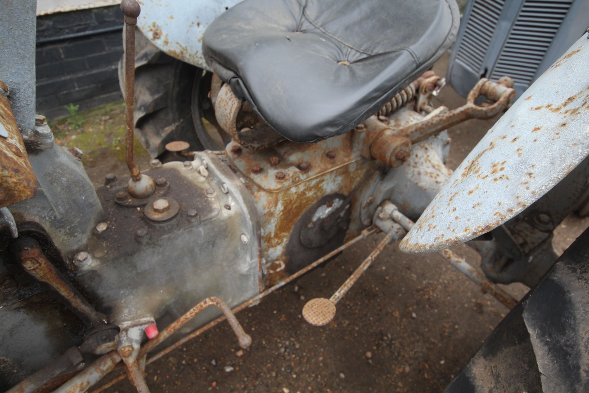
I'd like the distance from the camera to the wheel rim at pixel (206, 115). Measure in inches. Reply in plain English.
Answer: The range from the camera to the wheel rim at pixel (206, 115) is 64.6 in.
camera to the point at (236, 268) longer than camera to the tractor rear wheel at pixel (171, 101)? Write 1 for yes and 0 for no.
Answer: 0
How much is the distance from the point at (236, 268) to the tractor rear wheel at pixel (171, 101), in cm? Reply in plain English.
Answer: Going straight from the point at (236, 268) to the tractor rear wheel at pixel (171, 101) covers 63.7 cm.
